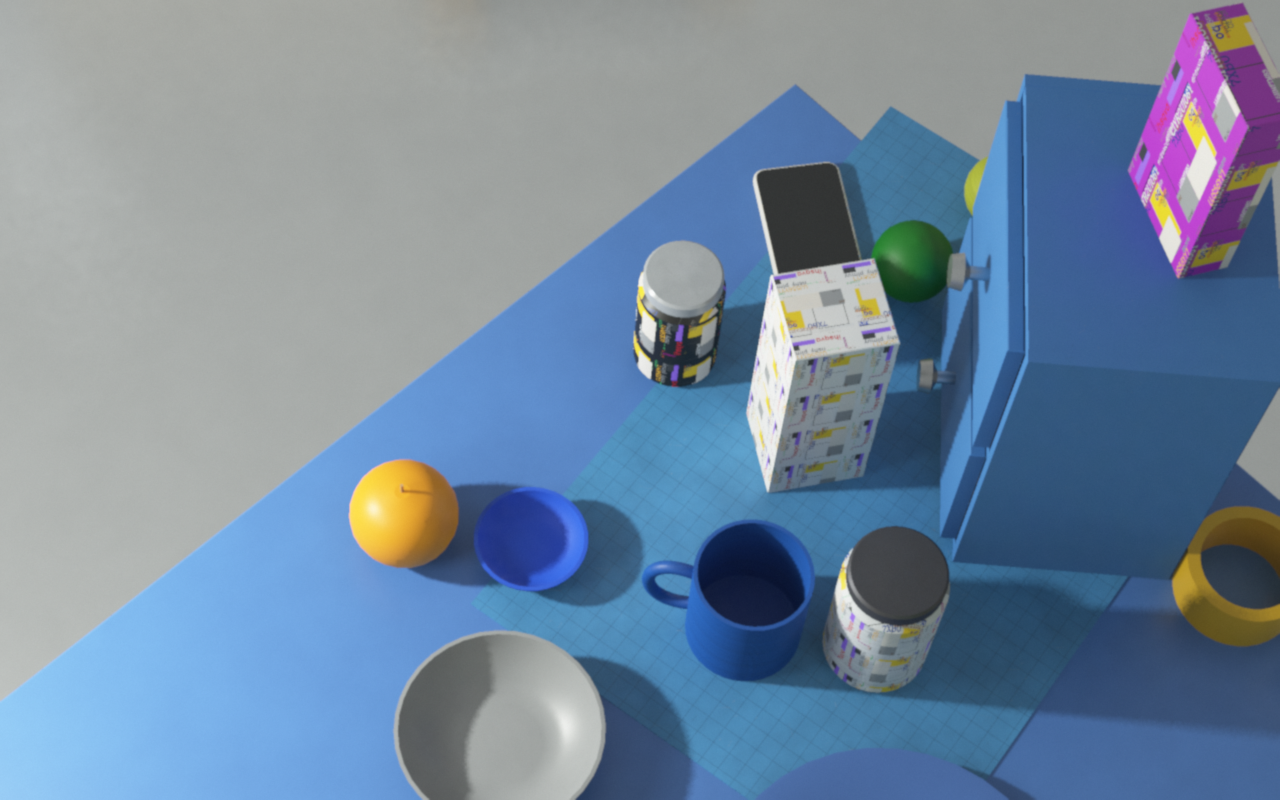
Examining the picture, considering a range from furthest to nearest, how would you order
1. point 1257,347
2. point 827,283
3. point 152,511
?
point 152,511
point 827,283
point 1257,347

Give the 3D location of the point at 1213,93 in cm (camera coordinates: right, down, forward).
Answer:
(35.7, -19.1, 151.6)

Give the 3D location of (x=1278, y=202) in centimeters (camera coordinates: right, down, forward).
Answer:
(74.9, -23.2, 285.6)

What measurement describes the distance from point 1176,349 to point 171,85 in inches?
62.34

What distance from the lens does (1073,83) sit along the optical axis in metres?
1.71

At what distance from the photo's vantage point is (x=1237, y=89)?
1495 millimetres

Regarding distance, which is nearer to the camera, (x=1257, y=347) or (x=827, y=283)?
(x=1257, y=347)

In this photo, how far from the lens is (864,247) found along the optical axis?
201.0 centimetres

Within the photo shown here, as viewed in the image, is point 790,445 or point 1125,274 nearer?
point 1125,274

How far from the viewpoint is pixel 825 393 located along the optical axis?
176.8 cm

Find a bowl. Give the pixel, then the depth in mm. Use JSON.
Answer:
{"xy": [530, 539], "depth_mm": 1865}

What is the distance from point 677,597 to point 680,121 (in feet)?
3.79

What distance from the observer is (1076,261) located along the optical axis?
1.64 m

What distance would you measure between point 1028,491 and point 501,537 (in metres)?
0.40

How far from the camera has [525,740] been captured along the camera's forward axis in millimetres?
1789

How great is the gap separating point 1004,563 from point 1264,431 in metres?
0.94

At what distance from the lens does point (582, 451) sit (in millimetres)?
1909

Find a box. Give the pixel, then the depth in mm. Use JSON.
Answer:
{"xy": [821, 374], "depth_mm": 1740}

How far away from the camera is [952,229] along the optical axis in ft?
6.64
